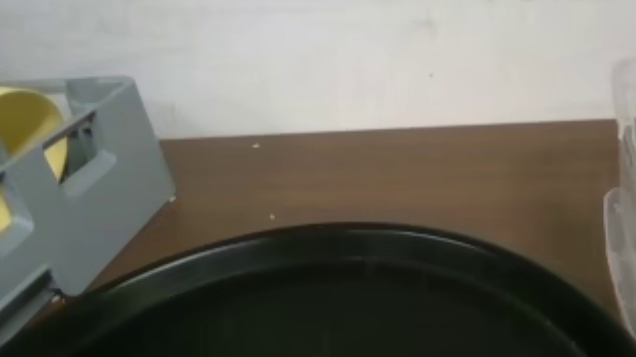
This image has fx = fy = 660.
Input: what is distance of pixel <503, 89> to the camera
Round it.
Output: 23 inches or so.
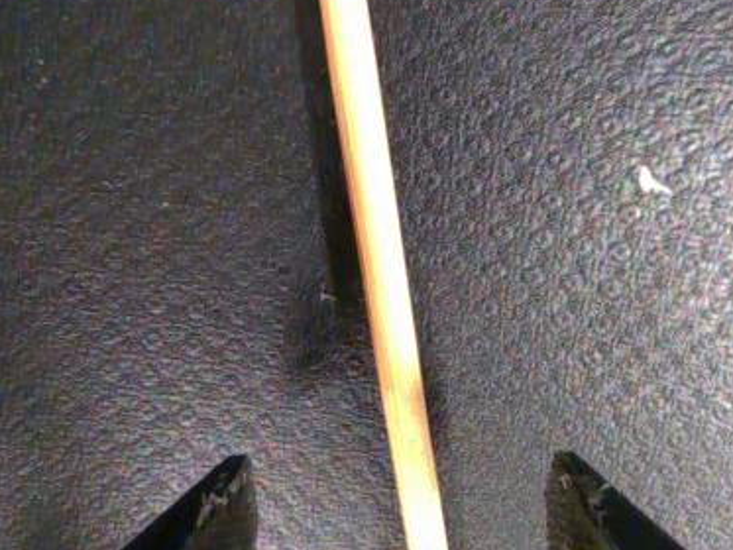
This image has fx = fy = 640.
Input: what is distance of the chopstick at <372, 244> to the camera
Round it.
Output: 4 inches or so.
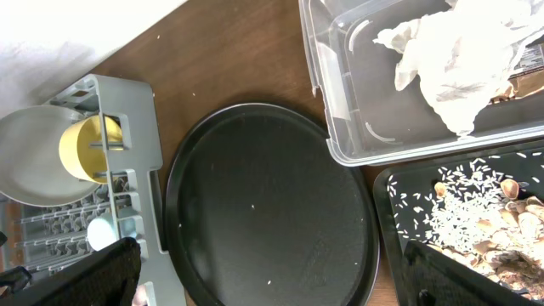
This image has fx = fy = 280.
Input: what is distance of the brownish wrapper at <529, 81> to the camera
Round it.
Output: 10 inches or so.
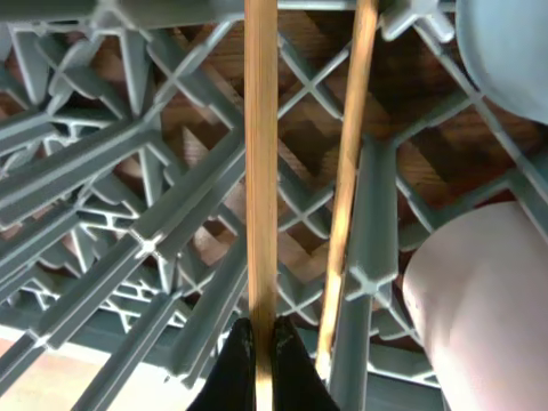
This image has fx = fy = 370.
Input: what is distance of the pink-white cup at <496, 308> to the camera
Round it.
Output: 4 inches or so.
